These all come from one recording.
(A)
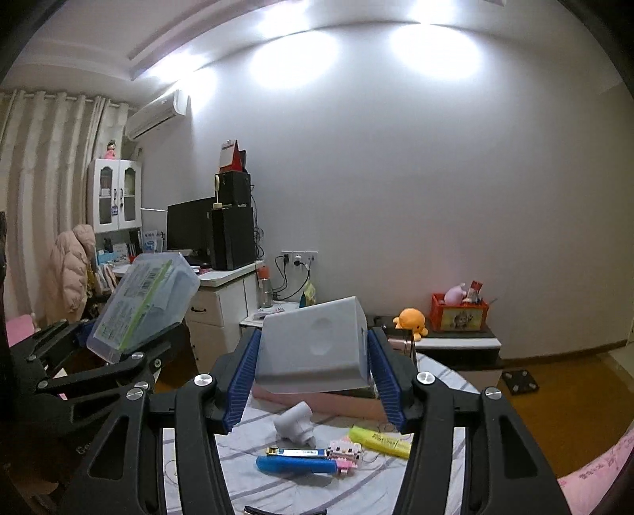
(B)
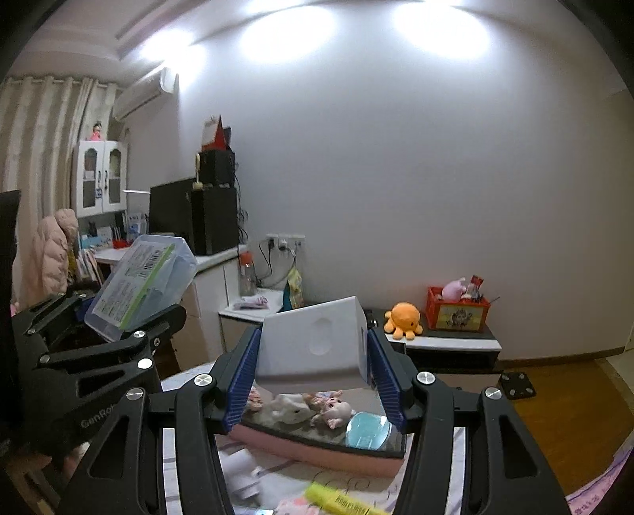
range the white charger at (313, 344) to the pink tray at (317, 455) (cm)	21.3
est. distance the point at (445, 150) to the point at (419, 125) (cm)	19.2
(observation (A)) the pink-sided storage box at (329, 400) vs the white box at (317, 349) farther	pink-sided storage box
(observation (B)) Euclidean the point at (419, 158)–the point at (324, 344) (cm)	131.1
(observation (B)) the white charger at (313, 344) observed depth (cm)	10.3
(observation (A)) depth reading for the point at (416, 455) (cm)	4.6
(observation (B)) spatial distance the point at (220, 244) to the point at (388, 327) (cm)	98.0
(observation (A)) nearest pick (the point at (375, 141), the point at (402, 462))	point at (402, 462)
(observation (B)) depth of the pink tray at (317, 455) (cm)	22.0
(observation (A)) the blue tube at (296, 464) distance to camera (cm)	22.6
